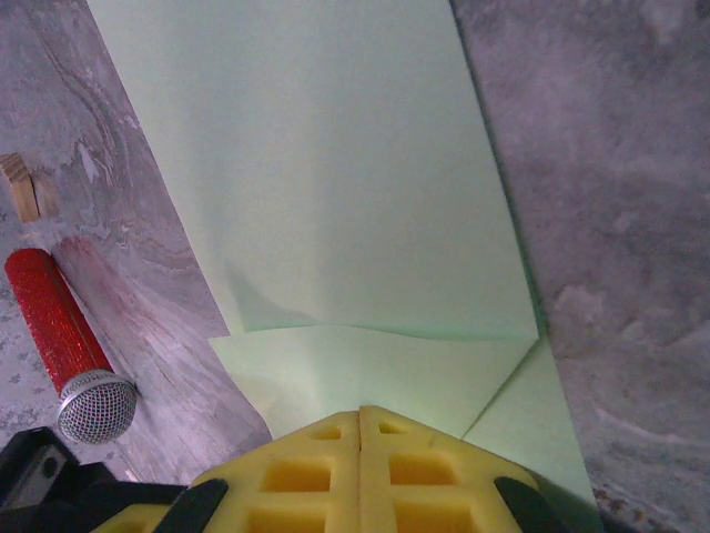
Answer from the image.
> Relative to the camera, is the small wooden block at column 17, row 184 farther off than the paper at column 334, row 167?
Yes
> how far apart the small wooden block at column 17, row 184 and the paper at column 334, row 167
Approx. 38.5 cm
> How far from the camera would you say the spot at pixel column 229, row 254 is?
Approx. 11.9 cm
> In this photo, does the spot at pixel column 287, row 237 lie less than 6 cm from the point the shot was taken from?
No
